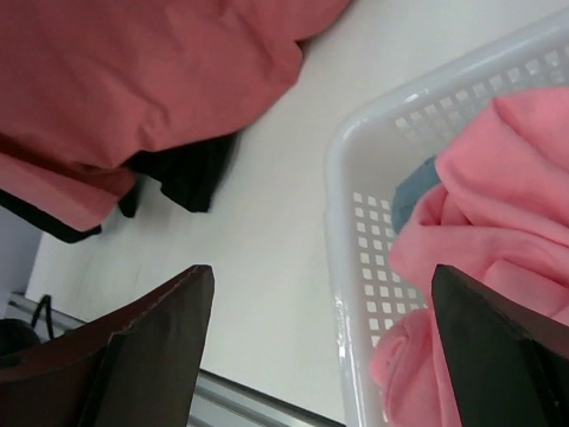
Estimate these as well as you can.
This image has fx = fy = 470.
- How far apart are the surface at (142, 397) and the surface at (242, 415) in real space, point to point in centimetres?
- About 37.2 cm.
- What's the camera's distance to the surface at (55, 61) in centimetres?
- About 49.4 cm.
- From the camera's point of view, is the surface at (142, 397) more than 20 cm away? Yes or no?
- No.
- How far from the camera would you say the surface at (512, 254) is in centimetres?
- About 20.6 cm.
- Give me the depth of the surface at (89, 271). (Unit: centimetres)
- About 67.3 cm.
